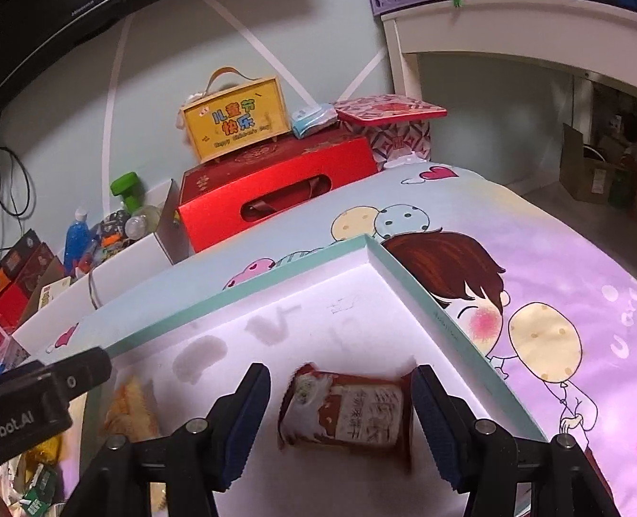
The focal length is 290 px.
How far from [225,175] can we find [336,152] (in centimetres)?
19.1

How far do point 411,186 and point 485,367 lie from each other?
0.27 meters

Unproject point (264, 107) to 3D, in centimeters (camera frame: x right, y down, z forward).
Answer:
(-11.1, -30.8, 52.9)

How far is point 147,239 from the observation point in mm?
374

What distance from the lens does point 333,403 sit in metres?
0.14

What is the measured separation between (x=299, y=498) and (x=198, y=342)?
16.1cm

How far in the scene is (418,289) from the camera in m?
0.19

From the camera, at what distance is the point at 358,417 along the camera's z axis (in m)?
0.13

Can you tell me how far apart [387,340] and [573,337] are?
0.14 meters

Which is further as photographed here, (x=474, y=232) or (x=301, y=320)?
(x=474, y=232)

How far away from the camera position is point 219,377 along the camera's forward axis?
0.667 ft

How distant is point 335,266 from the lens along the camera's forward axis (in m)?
0.26

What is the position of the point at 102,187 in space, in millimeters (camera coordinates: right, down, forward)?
(-525, -189, 558)

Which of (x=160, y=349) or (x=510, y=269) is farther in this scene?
(x=160, y=349)

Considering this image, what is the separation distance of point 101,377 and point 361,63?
0.80 m

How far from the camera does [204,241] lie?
43.0cm

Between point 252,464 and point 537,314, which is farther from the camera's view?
point 537,314

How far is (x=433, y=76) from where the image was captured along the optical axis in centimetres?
70.6

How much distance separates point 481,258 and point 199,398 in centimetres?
25.4

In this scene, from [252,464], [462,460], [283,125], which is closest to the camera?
[462,460]

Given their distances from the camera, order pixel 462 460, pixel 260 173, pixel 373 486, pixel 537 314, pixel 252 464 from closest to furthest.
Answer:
pixel 462 460 < pixel 373 486 < pixel 252 464 < pixel 537 314 < pixel 260 173

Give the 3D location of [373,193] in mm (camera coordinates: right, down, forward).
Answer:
(68, -83, 356)

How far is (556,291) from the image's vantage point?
0.576 ft
